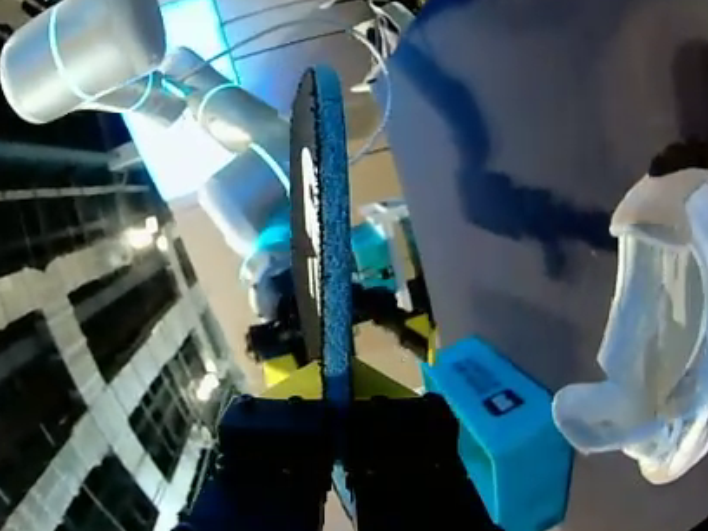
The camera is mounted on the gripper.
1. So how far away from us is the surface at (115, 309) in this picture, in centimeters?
It's 536.8 centimeters away.
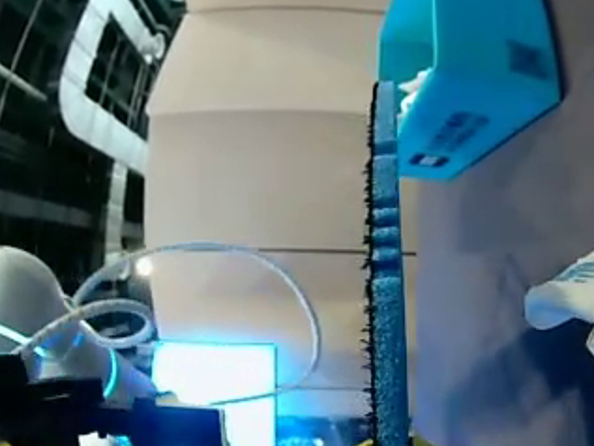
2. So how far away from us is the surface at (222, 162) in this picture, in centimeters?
It's 189.9 centimeters away.
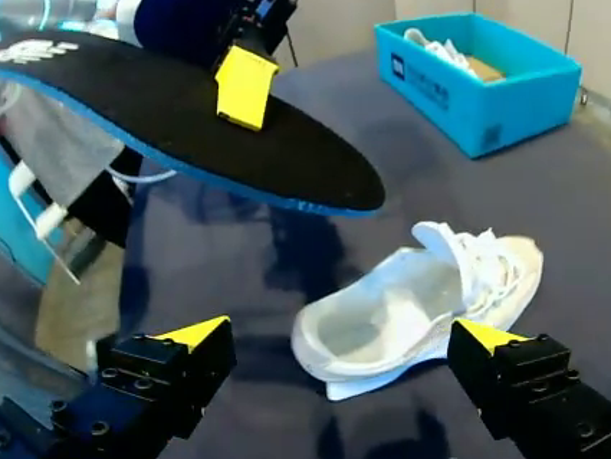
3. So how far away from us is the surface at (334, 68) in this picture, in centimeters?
It's 75.8 centimeters away.
